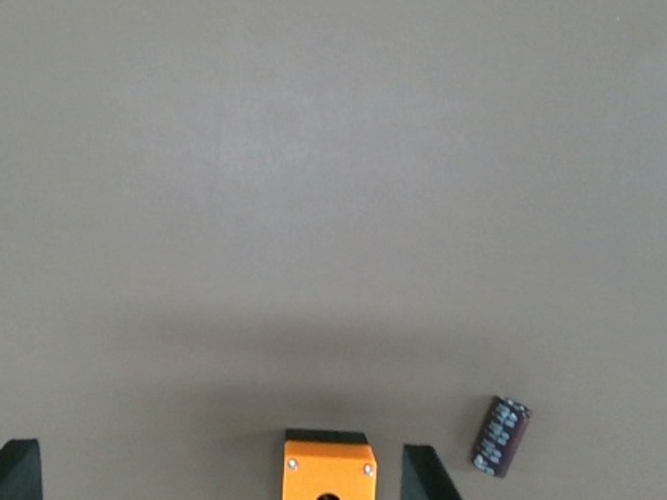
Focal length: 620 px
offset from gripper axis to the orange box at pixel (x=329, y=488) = Right 6.3 centimeters, then down 18.0 centimeters.
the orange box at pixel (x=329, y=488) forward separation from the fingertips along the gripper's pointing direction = 30.8 centimeters.
